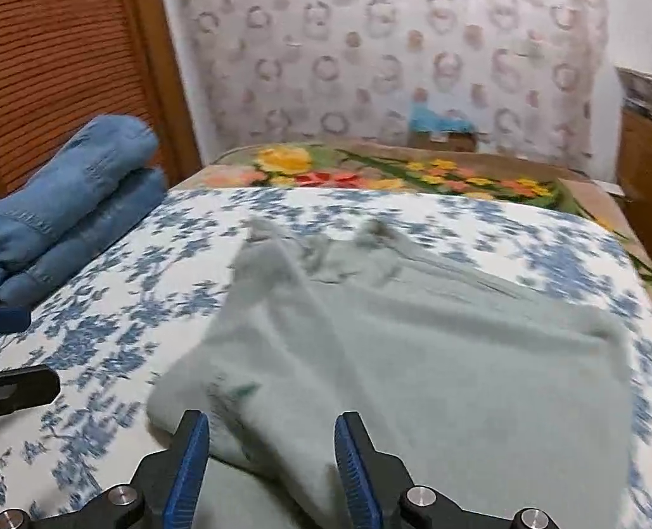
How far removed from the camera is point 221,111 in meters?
2.22

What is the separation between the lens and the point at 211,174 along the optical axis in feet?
4.45

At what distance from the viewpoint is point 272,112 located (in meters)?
2.15

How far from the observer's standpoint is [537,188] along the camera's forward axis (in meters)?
1.14

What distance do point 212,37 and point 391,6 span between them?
0.99 meters

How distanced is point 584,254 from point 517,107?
5.656ft

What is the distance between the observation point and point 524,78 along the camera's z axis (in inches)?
65.24

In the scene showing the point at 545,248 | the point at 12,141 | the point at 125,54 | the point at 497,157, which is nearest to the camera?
the point at 545,248

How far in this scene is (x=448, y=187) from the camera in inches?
45.01

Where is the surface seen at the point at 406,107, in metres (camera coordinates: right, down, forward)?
(0.430, -0.819, 1.937)

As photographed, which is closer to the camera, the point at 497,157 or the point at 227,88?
the point at 497,157

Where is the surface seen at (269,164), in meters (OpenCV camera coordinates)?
(-0.190, -0.358, 1.382)

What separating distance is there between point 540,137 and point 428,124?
604mm

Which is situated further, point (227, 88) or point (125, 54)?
point (227, 88)

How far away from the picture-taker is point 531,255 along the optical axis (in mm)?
381

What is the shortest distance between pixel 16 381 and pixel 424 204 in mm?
451

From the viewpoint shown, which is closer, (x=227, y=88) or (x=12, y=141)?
(x=12, y=141)

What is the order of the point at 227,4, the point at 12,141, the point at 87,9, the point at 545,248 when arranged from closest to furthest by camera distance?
1. the point at 545,248
2. the point at 12,141
3. the point at 87,9
4. the point at 227,4

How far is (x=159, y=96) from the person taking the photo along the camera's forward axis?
1.20 m

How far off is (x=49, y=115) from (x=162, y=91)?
1.602 ft

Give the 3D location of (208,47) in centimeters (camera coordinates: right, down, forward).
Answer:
(-61.7, -127.9, 199.8)

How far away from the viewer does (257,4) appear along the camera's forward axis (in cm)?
179.7

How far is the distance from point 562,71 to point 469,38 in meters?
0.49
